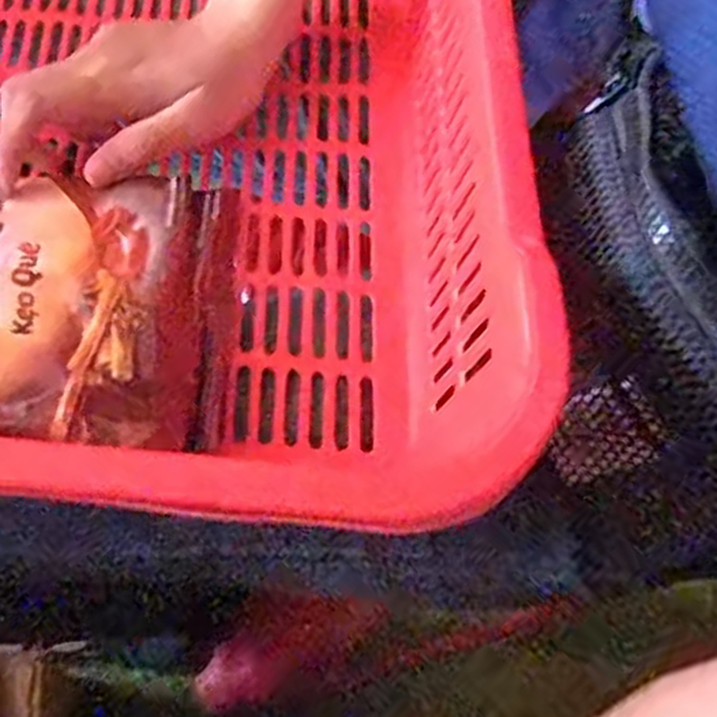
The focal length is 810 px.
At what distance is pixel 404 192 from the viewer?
377 mm

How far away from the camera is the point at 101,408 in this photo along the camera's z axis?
278 millimetres

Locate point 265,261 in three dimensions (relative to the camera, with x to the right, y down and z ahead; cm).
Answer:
(-4.2, -4.4, 35.9)

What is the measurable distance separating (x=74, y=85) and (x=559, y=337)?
8.81 inches

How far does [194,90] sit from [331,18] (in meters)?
0.112

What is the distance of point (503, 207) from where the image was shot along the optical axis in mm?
284

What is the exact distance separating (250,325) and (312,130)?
0.365 feet

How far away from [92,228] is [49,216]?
2.1 cm

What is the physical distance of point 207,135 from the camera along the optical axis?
1.165 feet

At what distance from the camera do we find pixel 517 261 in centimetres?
27.2

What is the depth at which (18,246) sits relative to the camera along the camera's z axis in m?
0.311

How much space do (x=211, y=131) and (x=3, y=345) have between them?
13.9 centimetres

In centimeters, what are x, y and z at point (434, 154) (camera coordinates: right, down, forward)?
(3.2, -9.1, 35.8)

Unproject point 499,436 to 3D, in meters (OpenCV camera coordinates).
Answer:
(0.038, 0.020, 0.242)

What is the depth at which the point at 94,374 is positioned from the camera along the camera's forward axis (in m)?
0.283

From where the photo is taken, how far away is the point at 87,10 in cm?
40.0

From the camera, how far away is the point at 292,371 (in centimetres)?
34.4

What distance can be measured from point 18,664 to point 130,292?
0.306 metres
